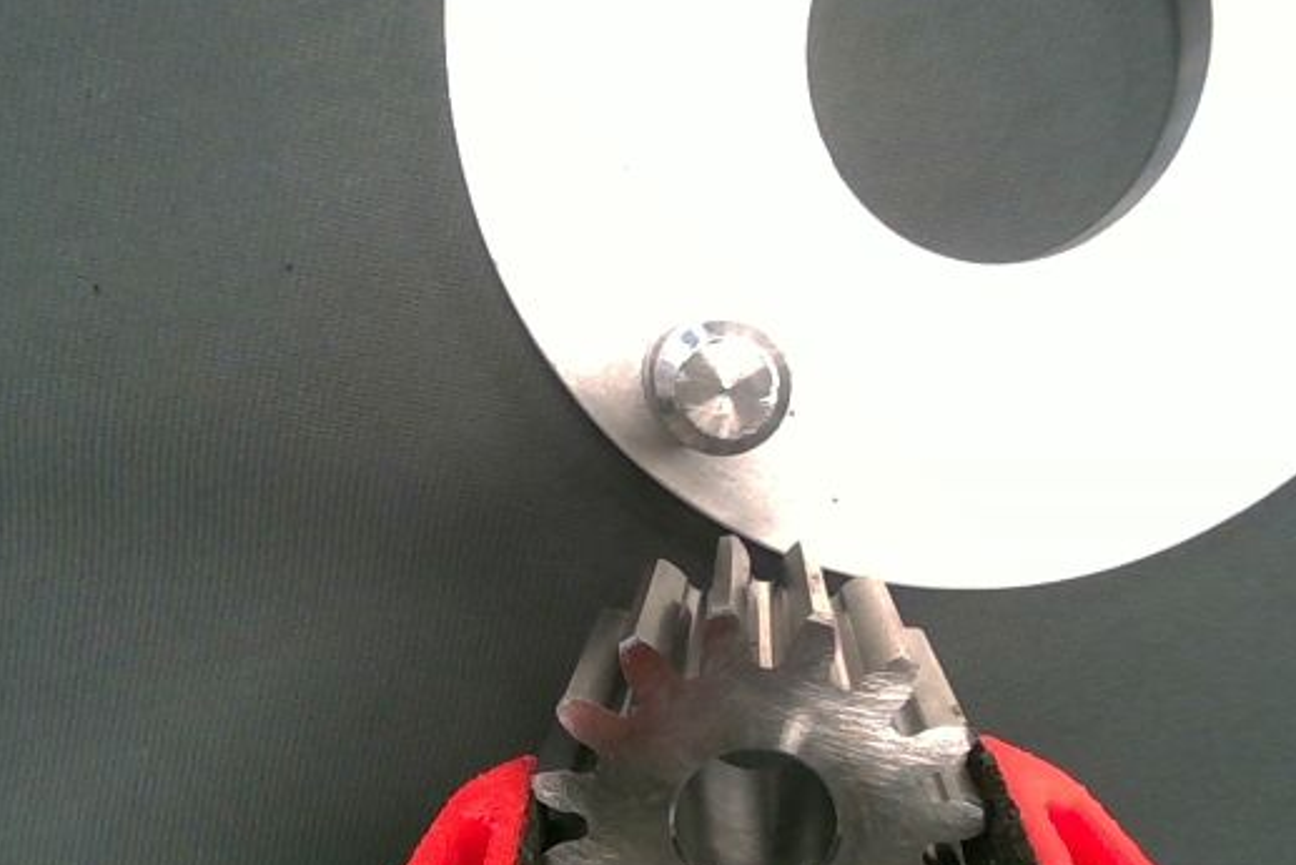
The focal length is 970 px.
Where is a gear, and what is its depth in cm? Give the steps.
Position in the image: (763, 841)
Opposite edges: (559, 714), (957, 842)
Size in the image = √((957 - 559)² + (842 - 714)²) = 418 px
Real size ≈ 3.8 cm
Depth = focal length · real size / size in the image = 970 · 3.8 / 418 = 8.8 cm
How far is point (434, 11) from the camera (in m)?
0.127
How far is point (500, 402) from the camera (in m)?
0.140
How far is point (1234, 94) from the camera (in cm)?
12.5
